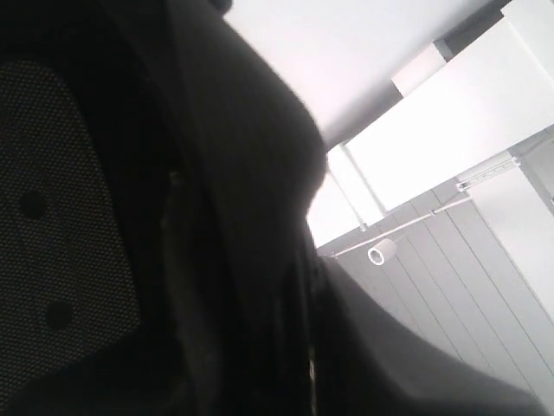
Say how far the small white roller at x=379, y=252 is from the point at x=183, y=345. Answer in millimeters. Approximately 2750 mm.
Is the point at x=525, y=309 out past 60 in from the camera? yes
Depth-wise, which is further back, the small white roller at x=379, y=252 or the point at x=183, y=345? The small white roller at x=379, y=252, it's more distant.
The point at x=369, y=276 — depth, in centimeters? Somewhere near 396.6 cm.
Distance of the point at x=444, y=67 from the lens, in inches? I'd estimate 93.6 in.
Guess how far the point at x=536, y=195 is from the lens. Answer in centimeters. 231.5 cm.
